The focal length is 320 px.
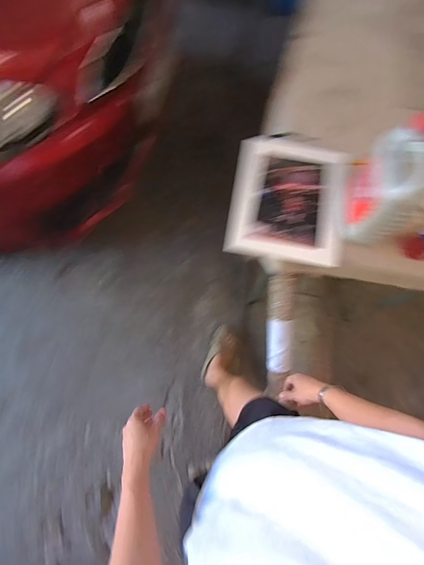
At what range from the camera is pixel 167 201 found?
145.2 cm

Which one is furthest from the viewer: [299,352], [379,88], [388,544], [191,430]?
[299,352]

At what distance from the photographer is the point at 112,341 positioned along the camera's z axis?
4.431ft

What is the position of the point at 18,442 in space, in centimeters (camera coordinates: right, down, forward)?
(-76.9, 63.6, 125.2)

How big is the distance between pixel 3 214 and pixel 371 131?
133.2cm

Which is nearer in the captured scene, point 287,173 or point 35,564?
point 287,173

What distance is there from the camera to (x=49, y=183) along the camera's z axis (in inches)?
47.00

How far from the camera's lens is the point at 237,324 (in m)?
1.46

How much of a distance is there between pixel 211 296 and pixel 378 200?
3.022 feet

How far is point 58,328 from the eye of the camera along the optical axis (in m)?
1.37

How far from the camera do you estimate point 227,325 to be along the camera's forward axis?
4.788 feet

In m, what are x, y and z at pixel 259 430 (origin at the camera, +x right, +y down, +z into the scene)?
(0.086, 0.267, 0.568)

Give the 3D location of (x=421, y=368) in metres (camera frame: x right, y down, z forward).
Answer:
(0.962, 0.395, 1.449)

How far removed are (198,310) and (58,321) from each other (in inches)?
24.17

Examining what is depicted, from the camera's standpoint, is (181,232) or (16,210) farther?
(181,232)

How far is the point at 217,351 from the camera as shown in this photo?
4.368 ft

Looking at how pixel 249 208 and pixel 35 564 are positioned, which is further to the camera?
pixel 35 564

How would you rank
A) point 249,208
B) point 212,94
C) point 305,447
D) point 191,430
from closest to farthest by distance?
point 305,447
point 249,208
point 191,430
point 212,94

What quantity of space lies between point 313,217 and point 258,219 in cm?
14.9

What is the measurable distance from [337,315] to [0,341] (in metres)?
1.50

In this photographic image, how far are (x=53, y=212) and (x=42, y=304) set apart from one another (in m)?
0.41

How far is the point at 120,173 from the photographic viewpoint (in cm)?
135.6

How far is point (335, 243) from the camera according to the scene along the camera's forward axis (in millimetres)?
794
